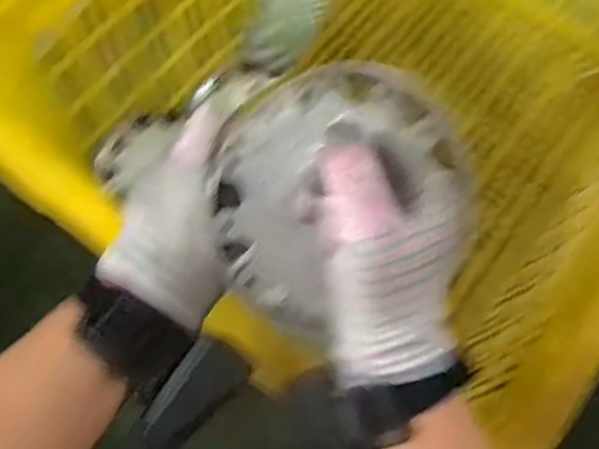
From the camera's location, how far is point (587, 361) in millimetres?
477

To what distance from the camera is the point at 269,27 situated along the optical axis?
753 mm

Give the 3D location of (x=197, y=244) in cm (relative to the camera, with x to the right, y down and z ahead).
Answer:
(-5.7, 1.1, 38.5)

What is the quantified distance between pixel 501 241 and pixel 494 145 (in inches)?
6.32

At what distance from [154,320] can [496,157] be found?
75.4 cm

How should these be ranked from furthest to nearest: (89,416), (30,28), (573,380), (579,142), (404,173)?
(579,142) → (30,28) → (573,380) → (89,416) → (404,173)

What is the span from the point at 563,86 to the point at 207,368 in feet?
2.795

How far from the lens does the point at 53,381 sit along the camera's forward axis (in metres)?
0.349

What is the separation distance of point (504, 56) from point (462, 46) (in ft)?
0.218

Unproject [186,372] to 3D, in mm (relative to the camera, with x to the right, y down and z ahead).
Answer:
(-59, 78, 363)

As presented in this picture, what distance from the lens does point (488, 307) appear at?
2.935 ft

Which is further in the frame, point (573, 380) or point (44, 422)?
point (573, 380)

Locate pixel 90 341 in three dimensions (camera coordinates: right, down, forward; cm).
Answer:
(-10.6, 5.9, 35.0)

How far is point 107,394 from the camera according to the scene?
0.357 metres

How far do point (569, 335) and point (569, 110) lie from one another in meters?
0.622

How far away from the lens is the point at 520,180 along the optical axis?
3.226 feet

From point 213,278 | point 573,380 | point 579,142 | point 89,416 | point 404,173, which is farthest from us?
point 579,142

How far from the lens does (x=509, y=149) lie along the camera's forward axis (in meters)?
1.006

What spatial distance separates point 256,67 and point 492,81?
1.489ft

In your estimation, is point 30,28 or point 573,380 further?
point 30,28

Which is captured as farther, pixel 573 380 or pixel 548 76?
pixel 548 76

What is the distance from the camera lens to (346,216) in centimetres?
31.4

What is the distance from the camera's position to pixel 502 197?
3.184 feet
